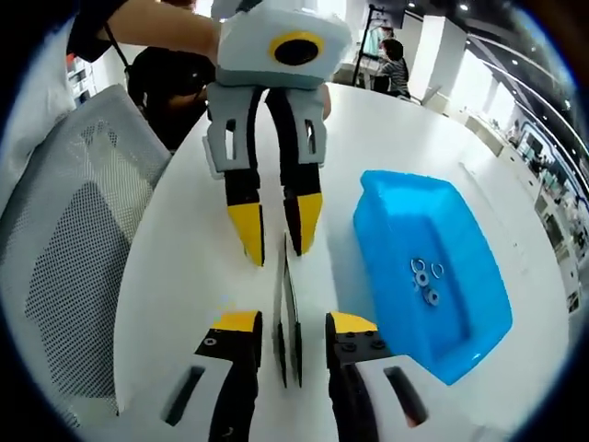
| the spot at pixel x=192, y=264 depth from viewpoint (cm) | 14 |
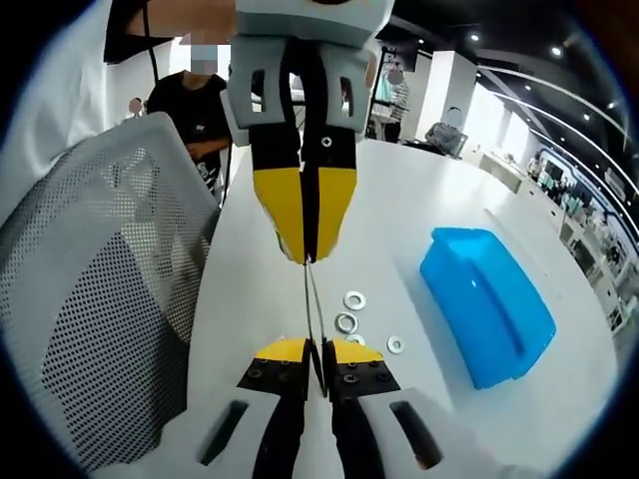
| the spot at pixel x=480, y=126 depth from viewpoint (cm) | 320 |
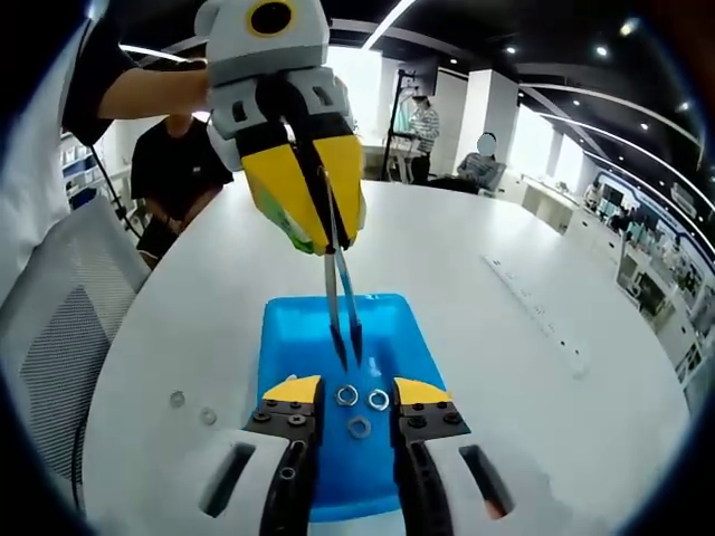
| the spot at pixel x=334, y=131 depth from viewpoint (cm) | 9 |
